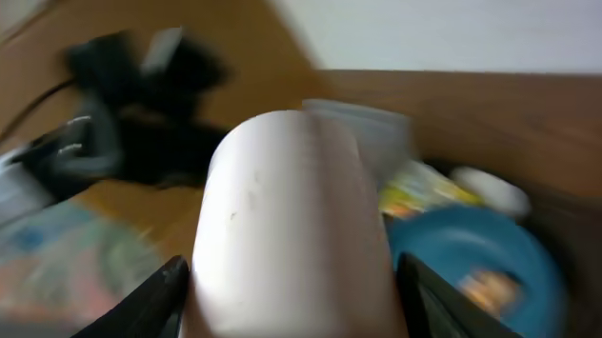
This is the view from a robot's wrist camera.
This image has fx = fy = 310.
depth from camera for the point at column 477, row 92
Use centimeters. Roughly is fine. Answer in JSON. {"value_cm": 58}
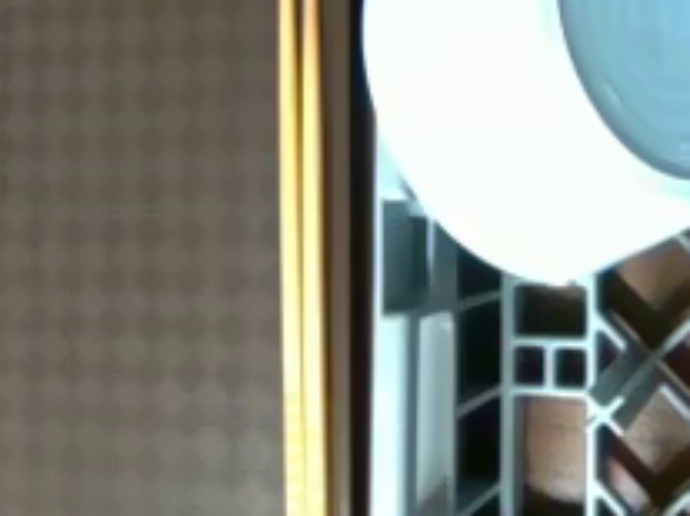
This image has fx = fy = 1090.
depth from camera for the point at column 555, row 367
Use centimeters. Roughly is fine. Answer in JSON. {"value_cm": 36}
